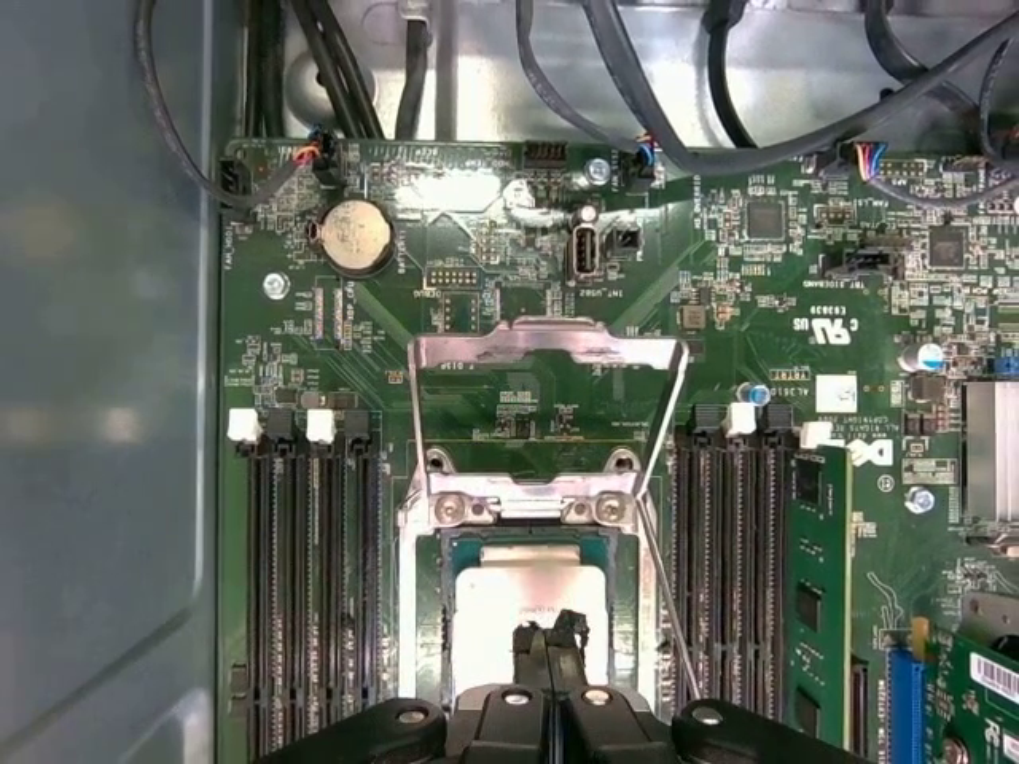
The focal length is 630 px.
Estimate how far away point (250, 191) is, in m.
0.18
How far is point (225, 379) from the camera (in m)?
0.18
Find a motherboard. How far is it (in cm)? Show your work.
Location: (808, 330)
Edges: (222, 451), (1008, 453)
Apparent span = sqrt((1008 - 222)^2 + (453 - 451)^2) = 786 px
Physical span ≈ 23.0 cm
Distance from the camera = focal length * physical span / apparent span = 630 * 23.0 / 786 = 18.4 cm
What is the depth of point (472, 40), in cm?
20.3
